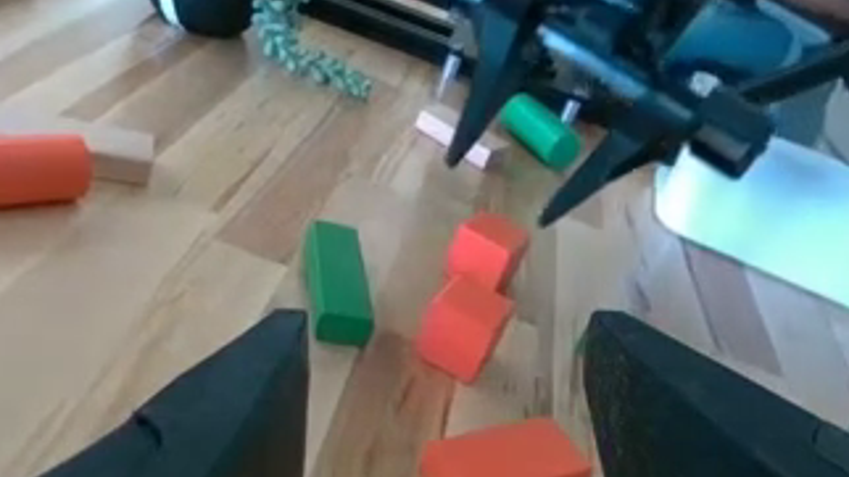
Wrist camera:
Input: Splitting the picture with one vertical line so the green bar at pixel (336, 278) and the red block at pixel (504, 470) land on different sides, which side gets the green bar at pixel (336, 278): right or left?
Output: left
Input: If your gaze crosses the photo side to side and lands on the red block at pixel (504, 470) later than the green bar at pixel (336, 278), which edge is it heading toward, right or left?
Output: right
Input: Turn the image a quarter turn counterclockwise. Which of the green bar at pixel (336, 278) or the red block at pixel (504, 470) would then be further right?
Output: the red block
